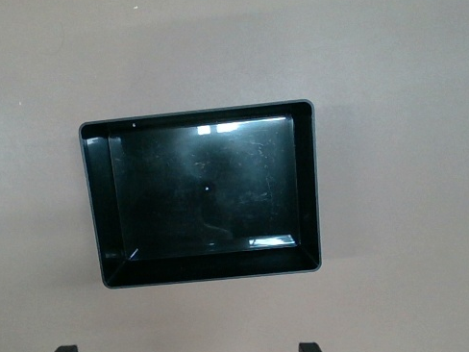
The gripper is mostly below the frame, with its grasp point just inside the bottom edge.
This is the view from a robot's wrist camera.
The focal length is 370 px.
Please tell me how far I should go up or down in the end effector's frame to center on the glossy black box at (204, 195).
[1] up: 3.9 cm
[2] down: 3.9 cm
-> [1]
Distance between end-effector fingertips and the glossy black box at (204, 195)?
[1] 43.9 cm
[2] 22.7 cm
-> [1]
